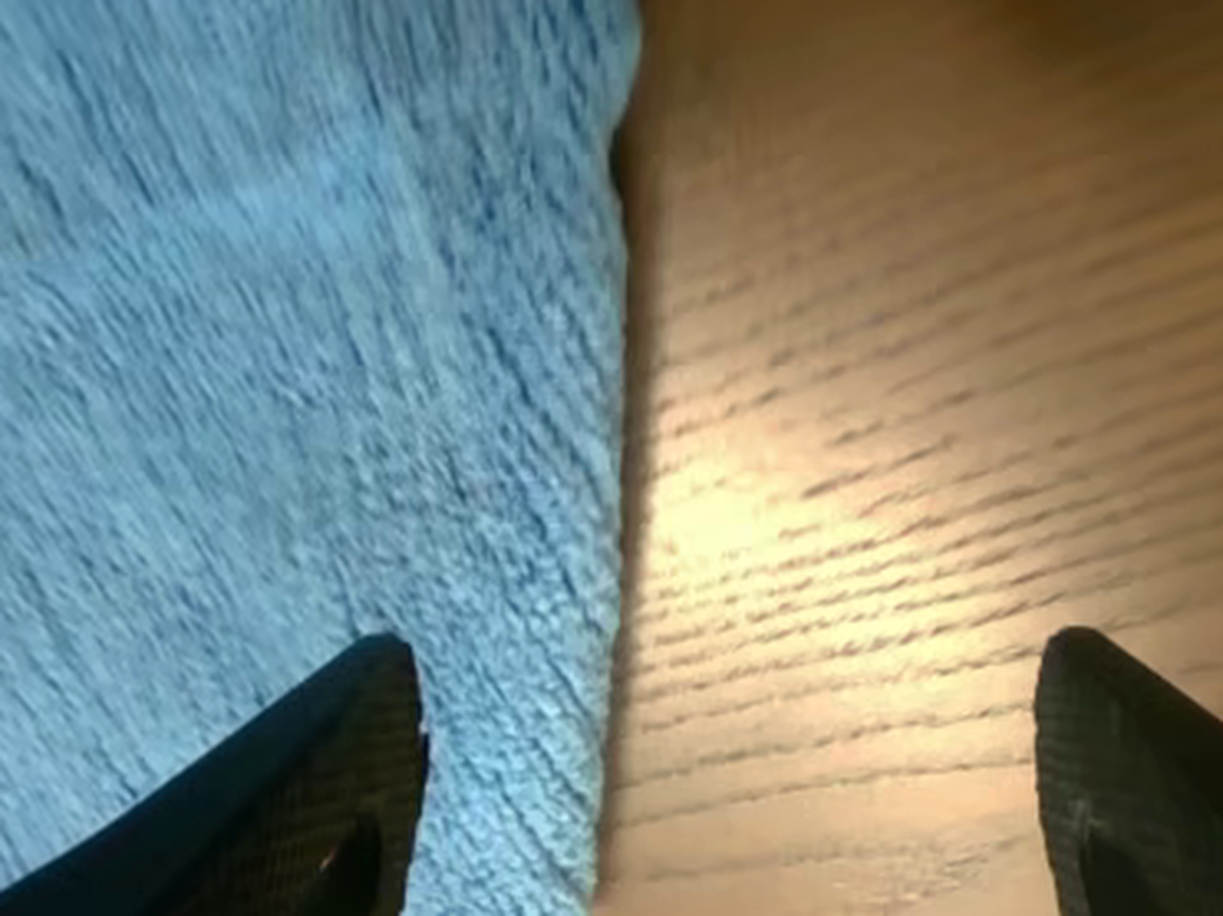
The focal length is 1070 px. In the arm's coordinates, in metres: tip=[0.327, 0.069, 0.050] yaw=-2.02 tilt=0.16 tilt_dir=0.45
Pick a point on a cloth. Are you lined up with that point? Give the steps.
Cloth: pixel (156, 1)
Going straight down, the gripper lands at: (772, 425)
Error right in the image: about -0.085 m
Error up in the image: about 0.058 m
Image right, in the arm's axes = (cos(yaw), sin(yaw)) = (cos(-2.02), sin(-2.02)) = (-0.434, -0.901)
Image up, in the arm's axes = (-sin(yaw), cos(yaw)) = (0.901, -0.434)
Move = error right * image right + error up * image up = -0.085 * (-0.434, -0.901) + 0.058 * (0.901, -0.434) = (0.089, 0.051) m
New position = tip + move = (0.327, 0.069) + (0.089, 0.051) = (0.416, 0.120) m
Length of the move = sqrt(0.089^2 + 0.051^2) = 0.103 m
Lined up (within 0.02 m)? 0.103 >= 0.02, so no
